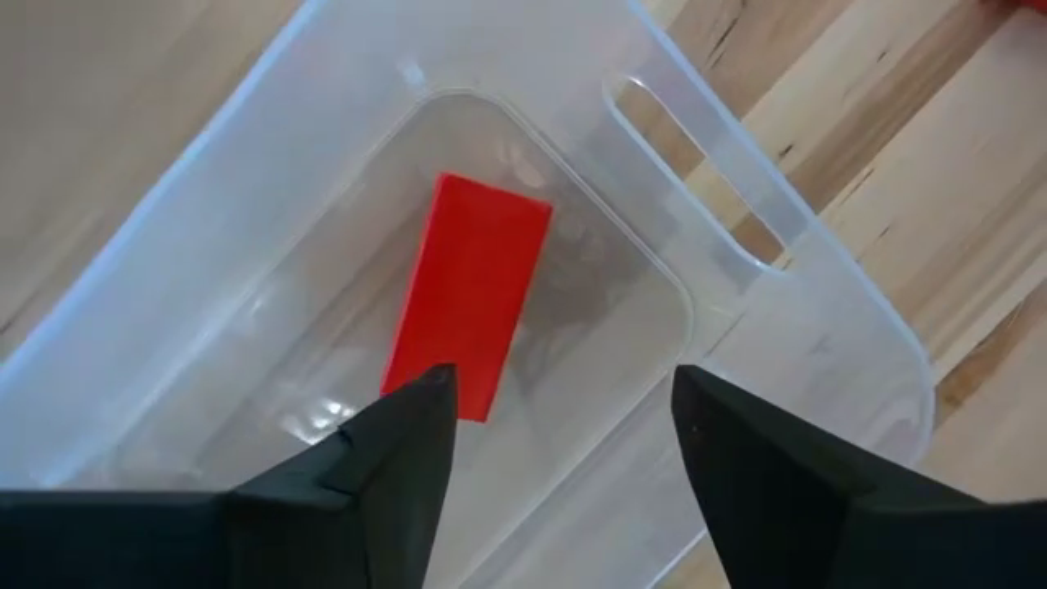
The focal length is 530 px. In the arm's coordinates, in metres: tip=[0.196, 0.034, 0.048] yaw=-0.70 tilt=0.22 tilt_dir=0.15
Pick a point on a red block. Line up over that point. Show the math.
Red block: at (470, 295)
Where the gripper would land: (530, 323)
Error right in the image ≈ -0.020 m
Error up in the image ≈ 0.014 m
Image right, in the arm's axes = (cos(yaw), sin(yaw)) = (cos(-0.70), sin(-0.70)) = (0.765, -0.644)
Image up, in the arm's axes = (-sin(yaw), cos(yaw)) = (0.644, 0.765)
Move = error right × image right + error up × image up = -0.020 × (0.765, -0.644) + 0.014 × (0.644, 0.765) = (-0.006, 0.024) m
Target = tip + move = (0.196, 0.034) + (-0.006, 0.024) = (0.190, 0.058) m
Length of the move = √((-0.006)² + 0.024²) = 0.025 m
Lined up before the move (within 0.02 m)? 0.025 ≥ 0.02, so no
